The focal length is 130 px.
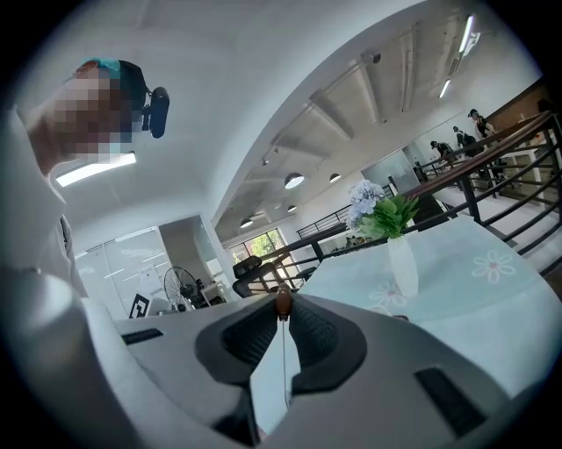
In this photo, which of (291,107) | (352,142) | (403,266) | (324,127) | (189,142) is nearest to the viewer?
(403,266)

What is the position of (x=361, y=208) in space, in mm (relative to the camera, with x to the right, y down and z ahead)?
(214, -50, 329)

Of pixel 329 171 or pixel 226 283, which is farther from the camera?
pixel 329 171

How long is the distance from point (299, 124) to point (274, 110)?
261.7 centimetres

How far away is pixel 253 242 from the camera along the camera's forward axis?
5.499 meters

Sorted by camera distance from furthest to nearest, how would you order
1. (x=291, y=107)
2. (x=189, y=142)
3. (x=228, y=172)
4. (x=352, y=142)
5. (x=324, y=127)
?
(x=352, y=142) → (x=324, y=127) → (x=189, y=142) → (x=228, y=172) → (x=291, y=107)

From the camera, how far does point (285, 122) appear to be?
119.1cm

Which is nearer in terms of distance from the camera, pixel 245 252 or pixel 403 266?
pixel 403 266

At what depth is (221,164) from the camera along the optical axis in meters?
1.927

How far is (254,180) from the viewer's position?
4216 mm

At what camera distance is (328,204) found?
6.046 m

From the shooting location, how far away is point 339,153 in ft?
16.328

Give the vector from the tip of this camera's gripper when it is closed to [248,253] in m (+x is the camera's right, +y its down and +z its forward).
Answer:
(-1.400, 1.055, 5.252)

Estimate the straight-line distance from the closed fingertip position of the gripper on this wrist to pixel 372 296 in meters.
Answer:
0.508

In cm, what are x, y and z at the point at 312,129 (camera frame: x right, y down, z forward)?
(88.4, -292.9, 341.3)

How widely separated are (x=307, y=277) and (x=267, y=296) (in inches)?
46.78

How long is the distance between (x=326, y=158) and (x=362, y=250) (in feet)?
17.991

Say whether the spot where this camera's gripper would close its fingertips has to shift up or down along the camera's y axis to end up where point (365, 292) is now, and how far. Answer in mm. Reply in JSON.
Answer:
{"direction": "down", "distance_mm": 217}

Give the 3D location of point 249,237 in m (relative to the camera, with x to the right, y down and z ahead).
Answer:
(-1.377, 0.451, 5.428)

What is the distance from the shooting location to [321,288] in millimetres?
681

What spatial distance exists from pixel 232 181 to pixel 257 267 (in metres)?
1.285

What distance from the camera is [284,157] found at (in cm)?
399.7

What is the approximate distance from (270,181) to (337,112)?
3179 mm

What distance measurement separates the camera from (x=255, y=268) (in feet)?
4.801

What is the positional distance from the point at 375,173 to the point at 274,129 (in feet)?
16.944

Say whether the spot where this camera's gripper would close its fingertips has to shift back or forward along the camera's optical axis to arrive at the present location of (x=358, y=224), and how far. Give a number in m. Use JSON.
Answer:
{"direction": "forward", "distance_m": 0.242}
